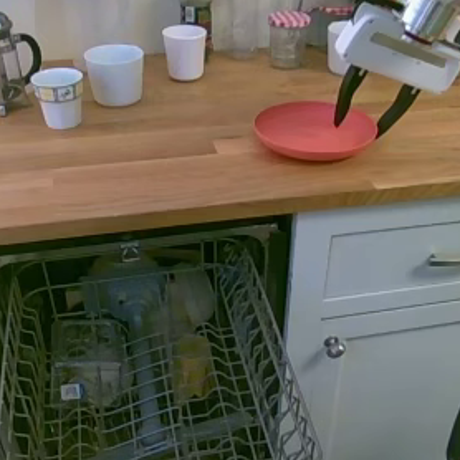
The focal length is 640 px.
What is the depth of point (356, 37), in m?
0.889
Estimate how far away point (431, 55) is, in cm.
93.6
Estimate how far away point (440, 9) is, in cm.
86.0
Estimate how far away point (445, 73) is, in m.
0.960
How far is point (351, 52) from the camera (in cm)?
90.2
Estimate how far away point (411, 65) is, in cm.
93.7
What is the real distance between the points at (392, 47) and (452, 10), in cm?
8.9
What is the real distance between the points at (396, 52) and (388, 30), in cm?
3.8
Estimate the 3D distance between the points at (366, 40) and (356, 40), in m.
0.015
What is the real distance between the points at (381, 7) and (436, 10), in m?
0.073
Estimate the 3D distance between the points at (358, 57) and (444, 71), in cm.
14.8
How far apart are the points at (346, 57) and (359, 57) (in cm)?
2.0
